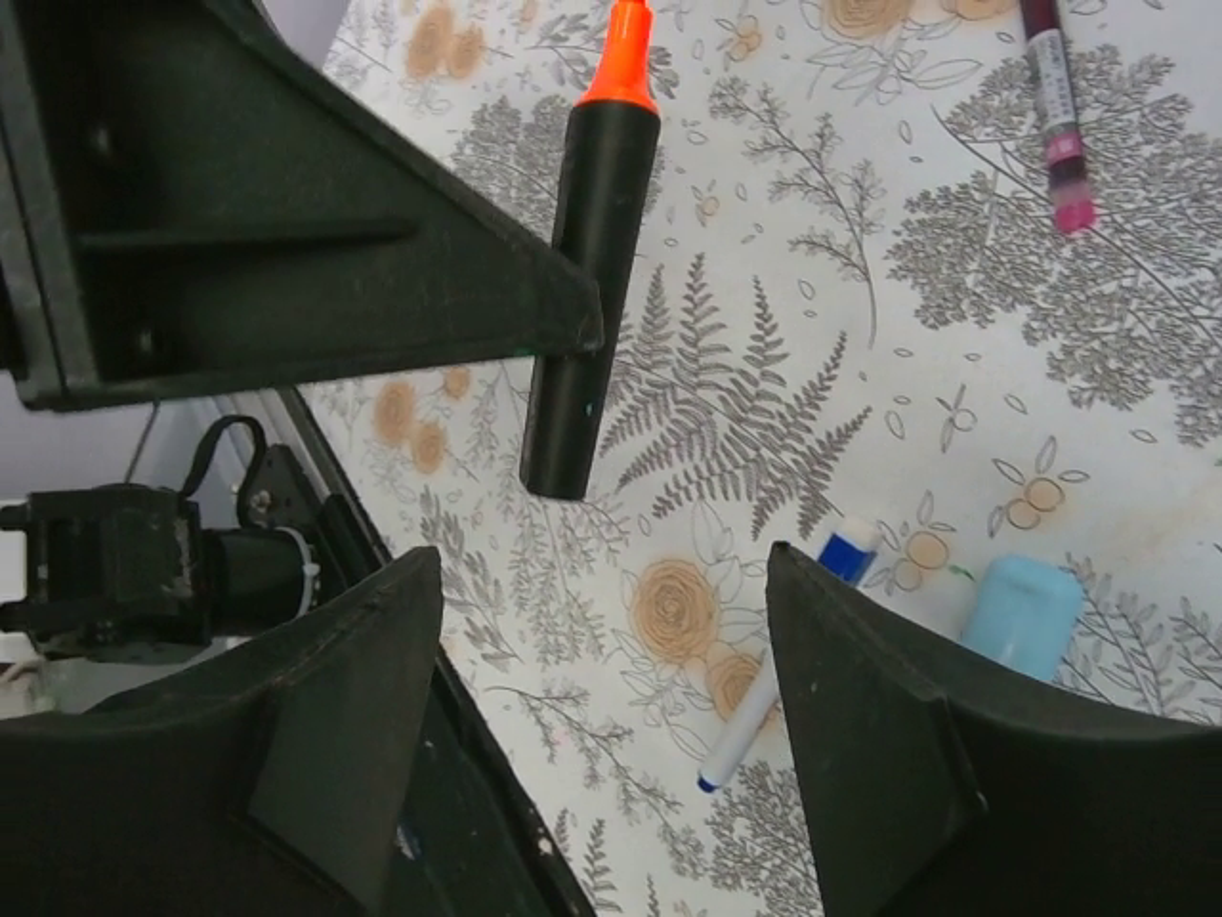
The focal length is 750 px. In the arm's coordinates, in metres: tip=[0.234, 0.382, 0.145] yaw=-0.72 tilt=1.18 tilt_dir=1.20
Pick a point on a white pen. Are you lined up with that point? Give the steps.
White pen: pixel (850, 549)
Spot straight below the gripper: (857, 579)
Error right in the picture ~ 0.004 m
Error up in the picture ~ 0.009 m
Picture right, in the arm's axes = (cos(yaw), sin(yaw)) = (cos(-0.72), sin(-0.72)) = (0.752, -0.659)
Picture up, in the arm's axes = (-sin(yaw), cos(yaw)) = (0.659, 0.752)
Move = error right * picture right + error up * picture up = 0.004 * (0.752, -0.659) + 0.009 * (0.659, 0.752) = (0.009, 0.004) m
New position = tip + move = (0.234, 0.382) + (0.009, 0.004) = (0.243, 0.386) m
Distance to move = sqrt(0.009**2 + 0.004**2) = 0.010 m
Lined up (within 0.02 m)? 0.010 < 0.02, so yes
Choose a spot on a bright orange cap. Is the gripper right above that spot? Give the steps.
Bright orange cap: pixel (621, 77)
Spot straight below the gripper: (857, 579)
Error right in the picture ~ 0.023 m (measured in the arm's xy plane; from this camera angle, the point appears left of the landing spot)
Error up in the picture ~ 0.085 m
Picture right, in the arm's axes = (cos(yaw), sin(yaw)) = (cos(-0.72), sin(-0.72)) = (0.752, -0.659)
Picture up, in the arm's axes = (-sin(yaw), cos(yaw)) = (0.659, 0.752)
Move = error right * picture right + error up * picture up = 0.023 * (0.752, -0.659) + 0.085 * (0.659, 0.752) = (0.073, 0.049) m
New position = tip + move = (0.234, 0.382) + (0.073, 0.049) = (0.307, 0.431) m
Distance to move = sqrt(0.073**2 + 0.049**2) = 0.088 m
Lined up (within 0.02 m)? 0.088 >= 0.02, so no
